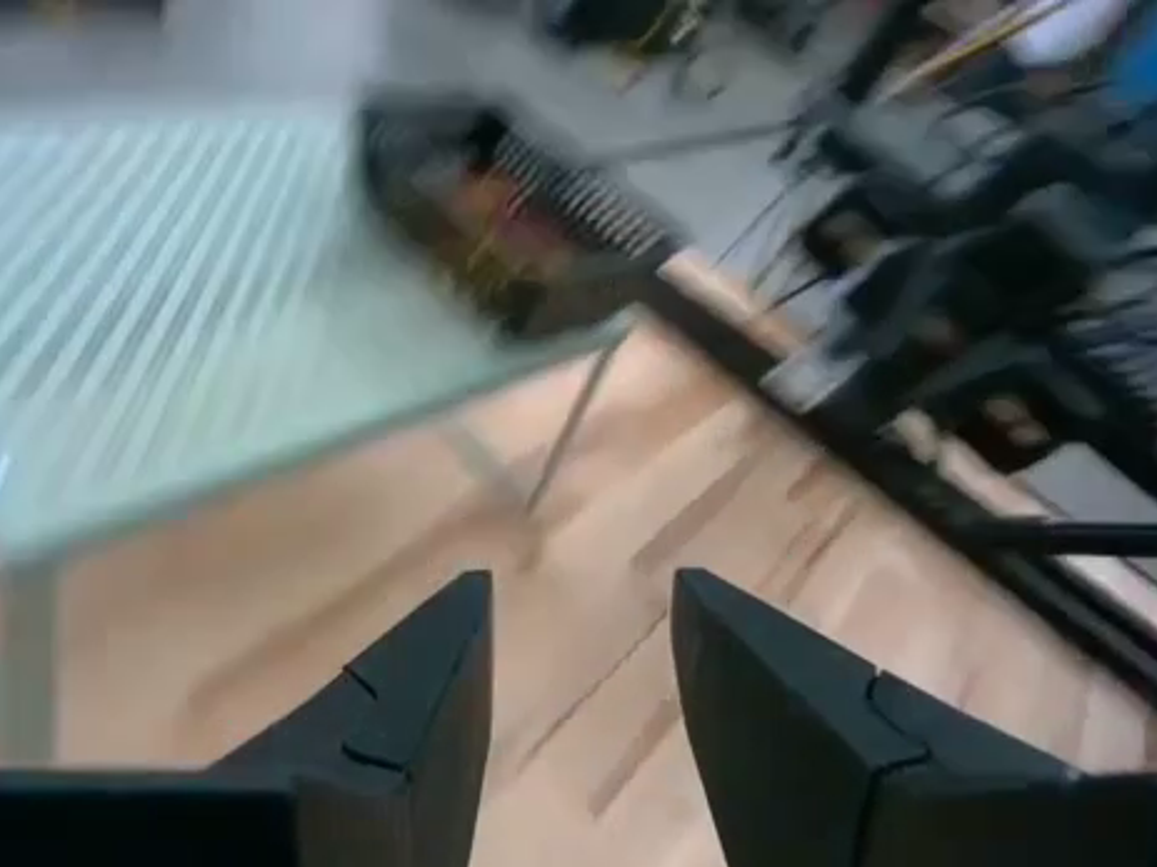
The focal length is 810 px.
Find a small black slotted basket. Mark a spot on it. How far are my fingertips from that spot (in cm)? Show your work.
Where the fingertips would meet: pixel (590, 598), depth ≈ 11.0 cm
Small black slotted basket: pixel (438, 138), depth ≈ 43.5 cm
Forward = object depth - fingertip depth = 43.5 - 11.0 = 32.5 cm
Right of the fingertips ≈ -5.1 cm
Down from the fingertips ≈ -19.1 cm
Total distance = sqrt(forward^2 + right^2 + down^2) = sqrt(32.5^2 + (-5.1)^2 + (-19.1)^2) = 38.0 cm
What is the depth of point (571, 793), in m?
0.404
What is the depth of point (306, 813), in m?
0.035
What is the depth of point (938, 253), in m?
0.438
